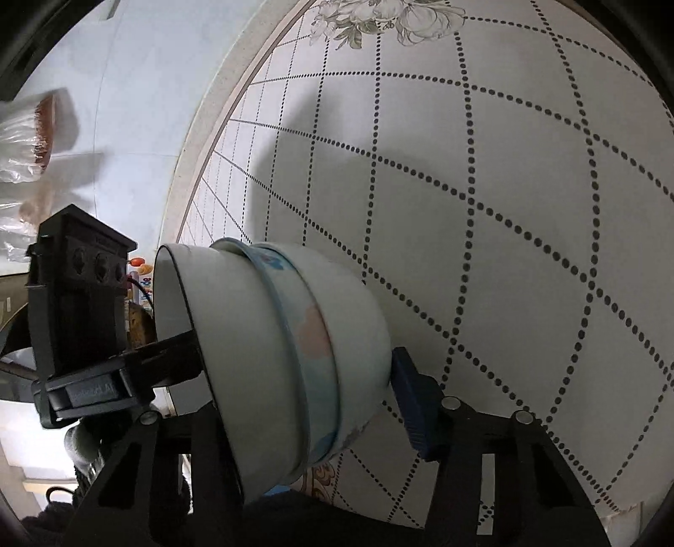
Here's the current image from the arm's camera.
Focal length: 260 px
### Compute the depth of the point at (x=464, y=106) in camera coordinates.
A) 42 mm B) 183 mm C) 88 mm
C) 88 mm

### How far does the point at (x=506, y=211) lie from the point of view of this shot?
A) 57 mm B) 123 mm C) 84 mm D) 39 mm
C) 84 mm

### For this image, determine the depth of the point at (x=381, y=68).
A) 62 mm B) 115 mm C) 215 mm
B) 115 mm

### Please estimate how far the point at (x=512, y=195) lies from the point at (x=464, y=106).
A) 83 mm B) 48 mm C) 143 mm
B) 48 mm

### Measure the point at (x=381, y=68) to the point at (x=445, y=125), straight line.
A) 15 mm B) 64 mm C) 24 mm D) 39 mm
B) 64 mm

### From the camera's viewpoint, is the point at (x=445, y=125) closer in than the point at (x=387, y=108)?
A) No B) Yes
B) Yes

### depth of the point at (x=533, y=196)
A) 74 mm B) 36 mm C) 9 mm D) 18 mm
A) 74 mm

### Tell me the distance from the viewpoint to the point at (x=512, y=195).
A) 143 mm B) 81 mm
B) 81 mm

